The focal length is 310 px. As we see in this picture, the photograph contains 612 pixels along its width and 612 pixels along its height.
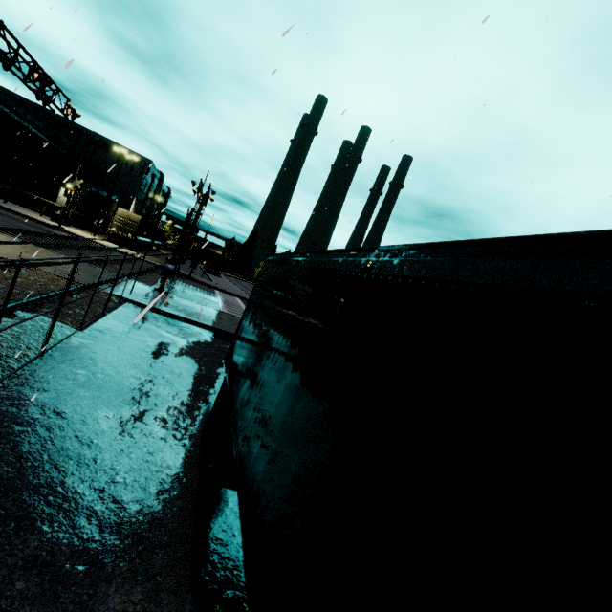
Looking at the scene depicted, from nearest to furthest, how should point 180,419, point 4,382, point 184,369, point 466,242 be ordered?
point 466,242 → point 4,382 → point 180,419 → point 184,369

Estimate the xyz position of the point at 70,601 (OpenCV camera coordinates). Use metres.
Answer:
(-2.18, 2.73, 2.83)

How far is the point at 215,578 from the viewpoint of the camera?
3.57 metres

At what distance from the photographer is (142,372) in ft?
25.6

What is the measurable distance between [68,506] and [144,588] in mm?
1354

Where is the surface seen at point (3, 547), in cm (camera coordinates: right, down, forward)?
(-285, 228, 288)

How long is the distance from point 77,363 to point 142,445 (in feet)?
8.29

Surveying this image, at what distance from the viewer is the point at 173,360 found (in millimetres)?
9555

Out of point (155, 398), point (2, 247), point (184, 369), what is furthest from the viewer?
point (2, 247)

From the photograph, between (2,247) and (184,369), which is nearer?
(184,369)

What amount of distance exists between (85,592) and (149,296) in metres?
13.5

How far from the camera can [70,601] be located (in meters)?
2.83

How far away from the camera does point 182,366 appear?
930 centimetres

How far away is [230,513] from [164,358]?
5996 mm

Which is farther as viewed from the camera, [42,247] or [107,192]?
[107,192]

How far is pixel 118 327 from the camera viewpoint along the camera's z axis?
9.42 m

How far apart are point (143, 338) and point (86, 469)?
5.84 m

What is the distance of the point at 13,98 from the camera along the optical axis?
51.7m

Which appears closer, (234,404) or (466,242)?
(466,242)

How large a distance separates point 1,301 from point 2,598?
730cm

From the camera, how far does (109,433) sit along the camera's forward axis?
5.13 meters

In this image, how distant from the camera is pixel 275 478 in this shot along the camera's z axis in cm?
263

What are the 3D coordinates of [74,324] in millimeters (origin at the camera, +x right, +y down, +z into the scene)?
(-6092, 490, 8039)
